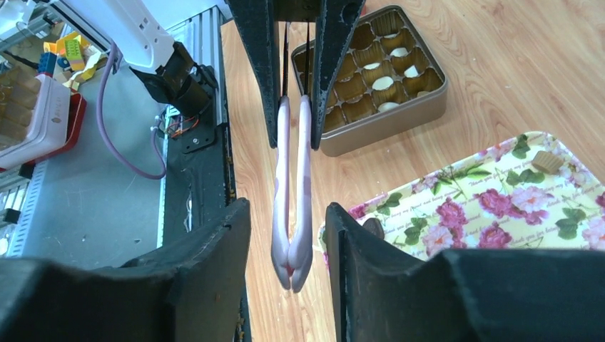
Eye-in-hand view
the gold partitioned tin @ x=370, y=113 along-axis distance ahead of gripper ... 24 cm
lateral gap from the jaws to the gold partitioned tin @ x=370, y=113 ... Right by 10 cm
